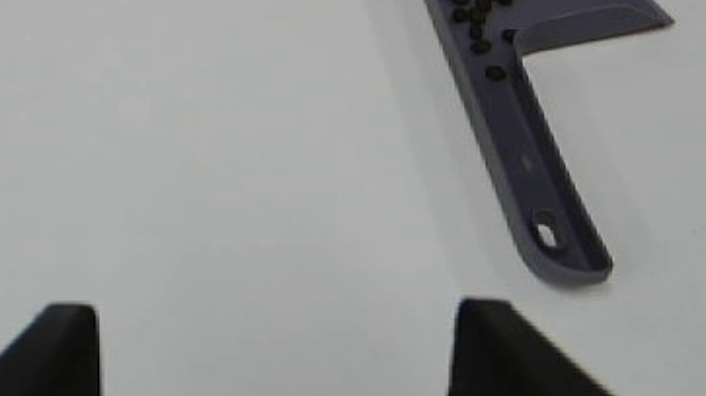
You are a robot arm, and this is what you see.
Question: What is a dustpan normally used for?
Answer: It is used to collect dirt and debris swept up from a surface.

Question: The gripper needs to line up with the dustpan handle at (549, 207); what side-to-side move does that take? A rough figure will do.
Answer: Right 127mm

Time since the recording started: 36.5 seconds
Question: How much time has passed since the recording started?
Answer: 36.5 seconds

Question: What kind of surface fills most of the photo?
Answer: It is a plain, smooth white surface.

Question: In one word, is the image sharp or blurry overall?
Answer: Blurry

Question: Tell me how far into the scene the dustpan handle at (549, 207) sits, measured from the camera. A rough figure will do.
Answer: Approximately 428mm

